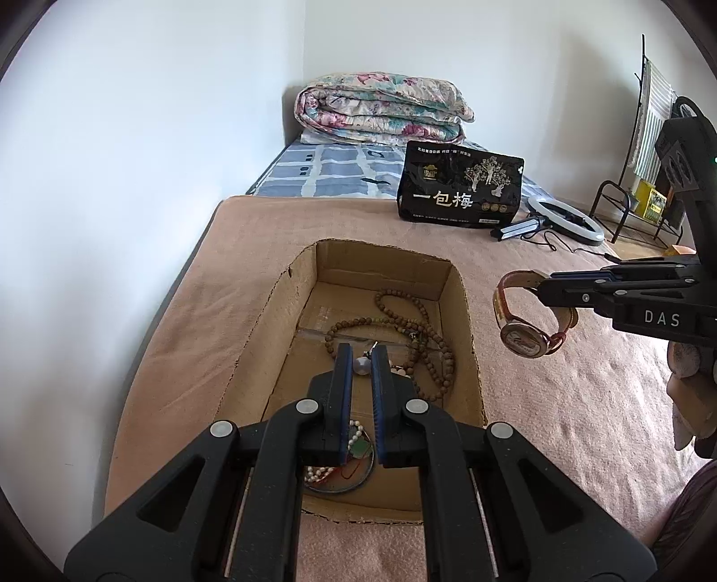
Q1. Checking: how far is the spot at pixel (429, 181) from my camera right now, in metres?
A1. 0.449 m

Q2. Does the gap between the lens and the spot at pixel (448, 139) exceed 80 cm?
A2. yes

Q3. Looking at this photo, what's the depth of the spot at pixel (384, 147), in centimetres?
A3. 100.8 cm

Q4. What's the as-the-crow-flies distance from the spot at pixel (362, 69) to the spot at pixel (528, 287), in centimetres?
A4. 153.8 cm

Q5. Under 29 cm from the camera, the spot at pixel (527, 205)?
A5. no

